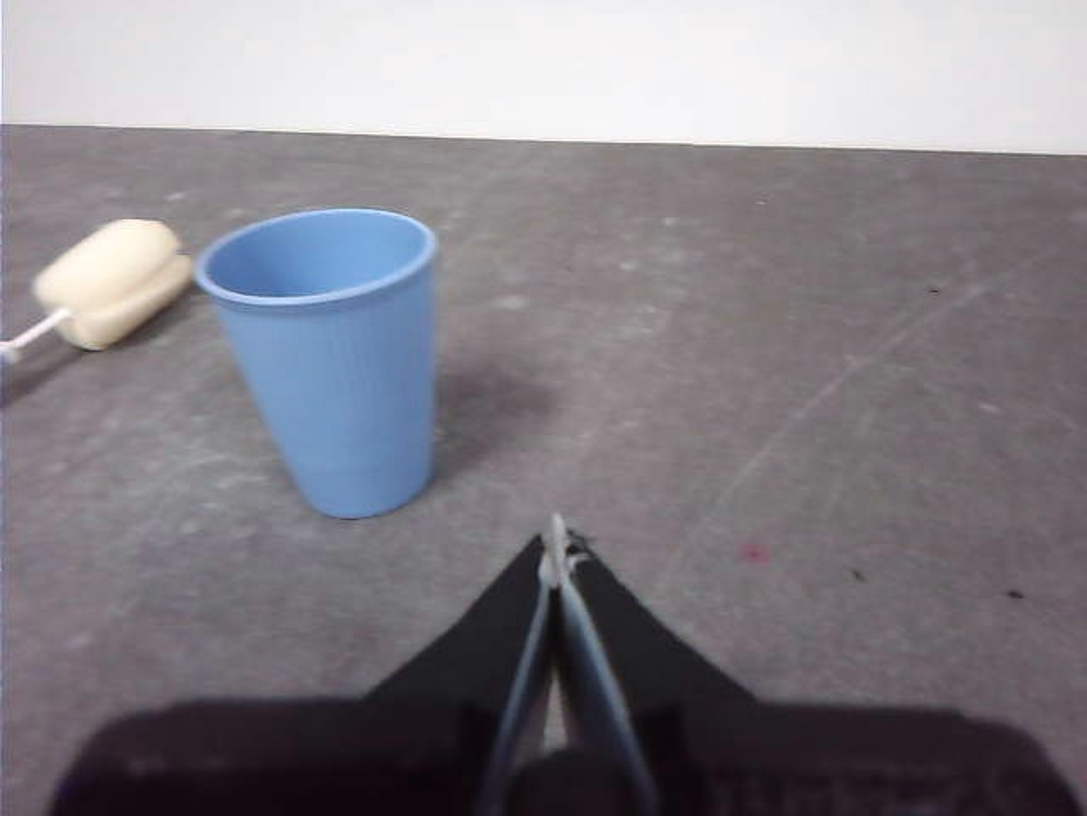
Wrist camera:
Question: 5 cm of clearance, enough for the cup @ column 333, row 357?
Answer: no

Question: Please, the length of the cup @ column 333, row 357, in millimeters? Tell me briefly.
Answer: Measured along its longest side, the cup @ column 333, row 357 is about 119 mm.

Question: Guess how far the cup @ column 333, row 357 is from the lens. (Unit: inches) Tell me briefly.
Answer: The cup @ column 333, row 357 lies at roughly 10.1 in from the camera.

